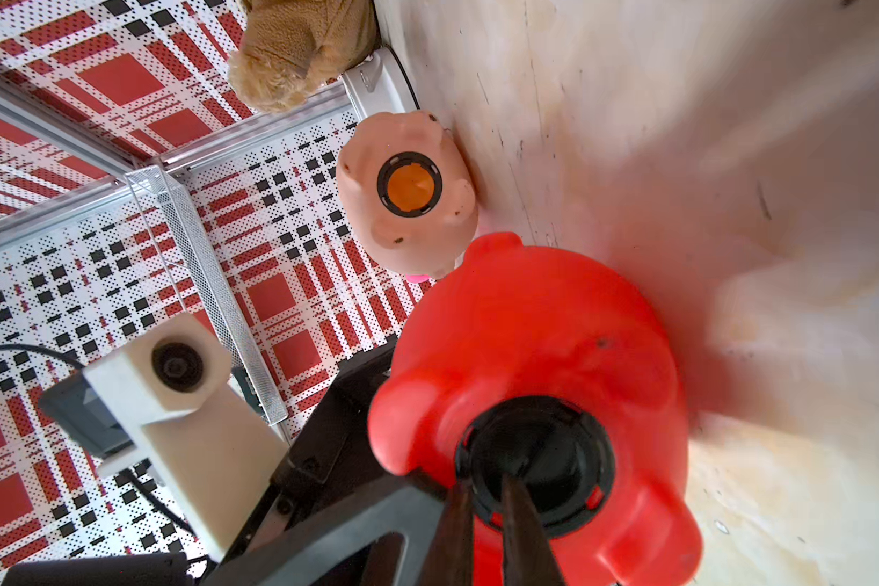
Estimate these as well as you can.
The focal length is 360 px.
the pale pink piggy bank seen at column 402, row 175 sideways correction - 0.06m left.
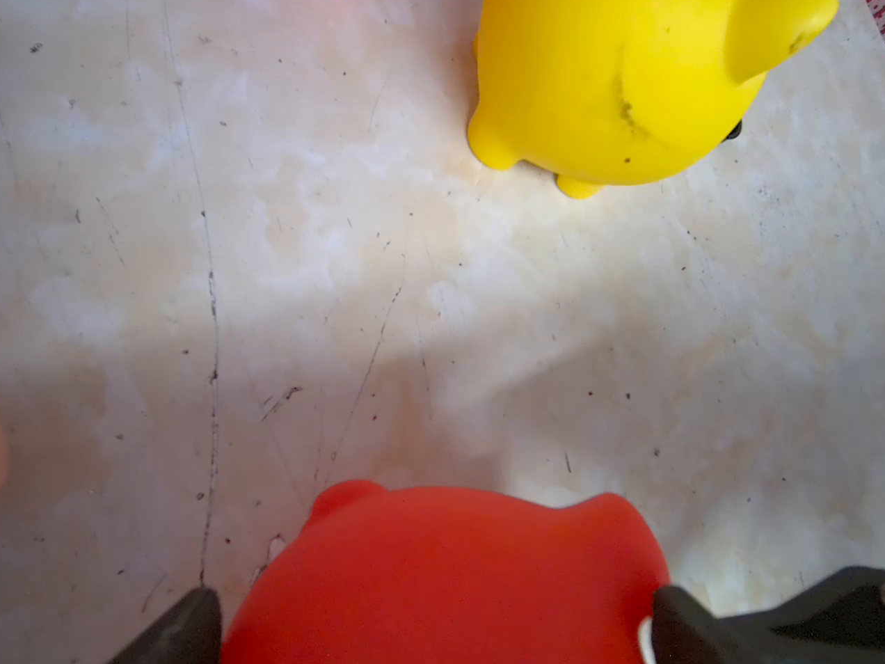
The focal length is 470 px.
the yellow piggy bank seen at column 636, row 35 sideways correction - 0.07m right.
